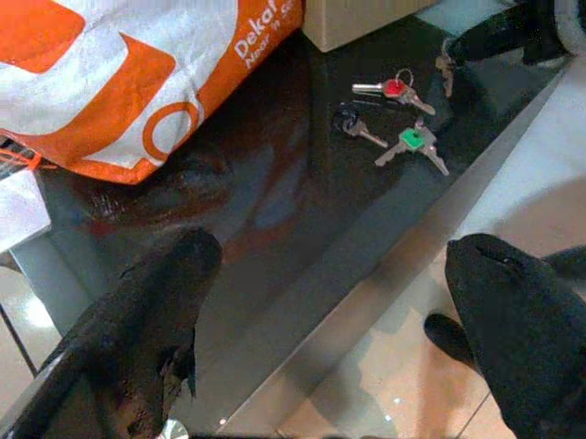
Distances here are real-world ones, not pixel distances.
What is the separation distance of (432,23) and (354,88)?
124 mm

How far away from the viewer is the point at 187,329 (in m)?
0.083

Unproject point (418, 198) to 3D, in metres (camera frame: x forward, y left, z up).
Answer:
(0.298, -0.098, 0.018)

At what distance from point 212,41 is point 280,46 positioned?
0.395ft

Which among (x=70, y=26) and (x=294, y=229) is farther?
(x=294, y=229)

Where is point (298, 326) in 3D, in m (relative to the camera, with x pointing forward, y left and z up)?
(0.265, -0.001, -0.075)

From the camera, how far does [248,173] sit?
32.5cm

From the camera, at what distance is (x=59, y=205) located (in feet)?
1.079

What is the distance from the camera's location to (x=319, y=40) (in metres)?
0.371

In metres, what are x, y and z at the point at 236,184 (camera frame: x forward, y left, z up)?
(0.322, 0.052, 0.032)

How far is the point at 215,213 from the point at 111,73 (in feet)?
0.416

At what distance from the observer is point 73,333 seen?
0.061 metres

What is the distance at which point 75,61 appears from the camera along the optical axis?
9.15 inches

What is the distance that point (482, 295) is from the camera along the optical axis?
8.3cm

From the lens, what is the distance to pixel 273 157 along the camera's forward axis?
0.329 metres

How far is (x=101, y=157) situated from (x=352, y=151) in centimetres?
20.8

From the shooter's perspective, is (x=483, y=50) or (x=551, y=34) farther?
(x=483, y=50)

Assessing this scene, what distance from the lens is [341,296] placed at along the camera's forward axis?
27.2 centimetres

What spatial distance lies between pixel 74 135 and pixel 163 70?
81mm

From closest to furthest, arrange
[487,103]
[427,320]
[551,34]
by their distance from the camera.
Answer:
1. [551,34]
2. [487,103]
3. [427,320]

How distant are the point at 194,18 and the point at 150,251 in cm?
24.6

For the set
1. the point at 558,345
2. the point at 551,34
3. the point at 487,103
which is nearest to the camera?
the point at 558,345

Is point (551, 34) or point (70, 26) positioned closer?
point (70, 26)
